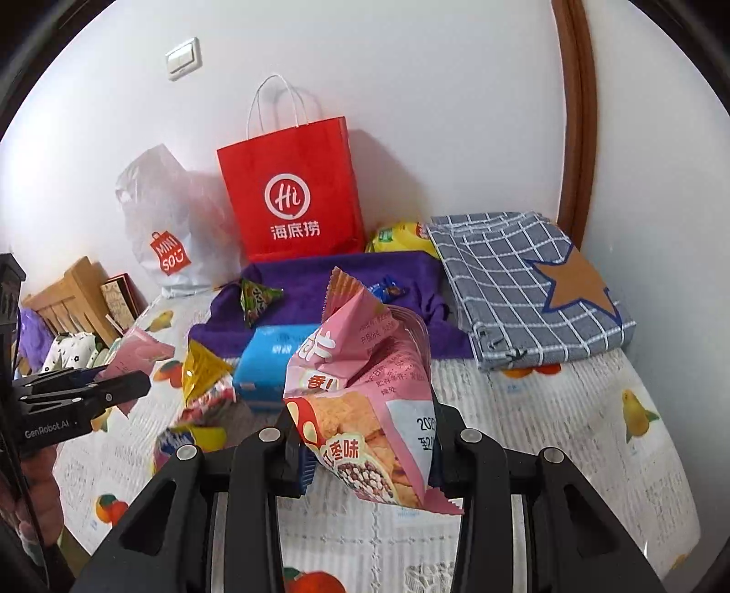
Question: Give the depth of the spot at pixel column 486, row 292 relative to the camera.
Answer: 35.3 cm.

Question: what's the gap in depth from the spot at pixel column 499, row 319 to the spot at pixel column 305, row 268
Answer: 18.8 cm.

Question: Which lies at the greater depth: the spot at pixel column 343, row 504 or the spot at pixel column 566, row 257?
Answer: The spot at pixel column 566, row 257.

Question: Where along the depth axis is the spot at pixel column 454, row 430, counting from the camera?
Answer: 8.0 cm.

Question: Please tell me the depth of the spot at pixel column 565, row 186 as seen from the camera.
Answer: 46.5 cm.

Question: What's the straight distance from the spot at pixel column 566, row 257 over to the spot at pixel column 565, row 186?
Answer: 21.9 cm.

